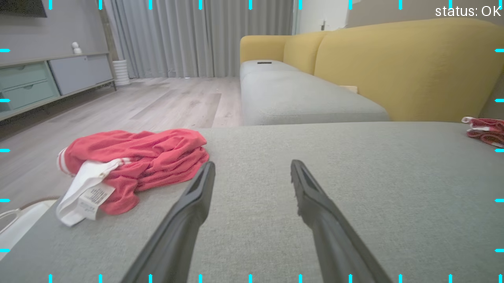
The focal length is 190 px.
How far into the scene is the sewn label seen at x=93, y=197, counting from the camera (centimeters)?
23.4 centimeters
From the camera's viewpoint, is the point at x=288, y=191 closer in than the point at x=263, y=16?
yep
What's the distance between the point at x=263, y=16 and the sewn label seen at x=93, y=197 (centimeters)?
392.7 centimeters
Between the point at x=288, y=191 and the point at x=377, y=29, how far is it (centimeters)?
110.5 centimeters
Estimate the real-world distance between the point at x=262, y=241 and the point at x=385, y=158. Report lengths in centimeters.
27.8 centimeters
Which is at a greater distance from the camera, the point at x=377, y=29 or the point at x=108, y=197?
the point at x=377, y=29
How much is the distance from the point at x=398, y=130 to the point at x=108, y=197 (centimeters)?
59.7 centimeters
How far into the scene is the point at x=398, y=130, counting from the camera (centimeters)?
46.1 centimeters
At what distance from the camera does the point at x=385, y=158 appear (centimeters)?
34.3 centimeters
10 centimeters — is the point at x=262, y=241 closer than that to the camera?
nope
